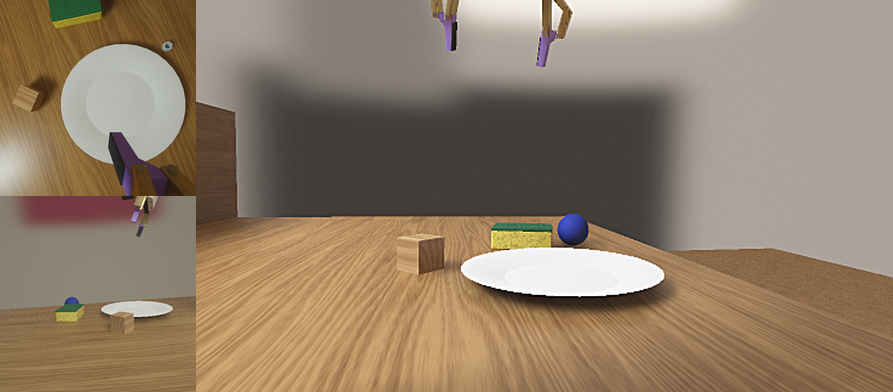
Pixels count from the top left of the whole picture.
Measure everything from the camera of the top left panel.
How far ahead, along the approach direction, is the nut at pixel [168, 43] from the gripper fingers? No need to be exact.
25 centimeters

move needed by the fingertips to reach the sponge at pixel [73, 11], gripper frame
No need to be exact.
4 centimeters right; 10 centimeters up; 28 centimeters forward

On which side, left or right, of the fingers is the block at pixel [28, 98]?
left

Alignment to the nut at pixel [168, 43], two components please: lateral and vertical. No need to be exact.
22 centimeters right; 4 centimeters up

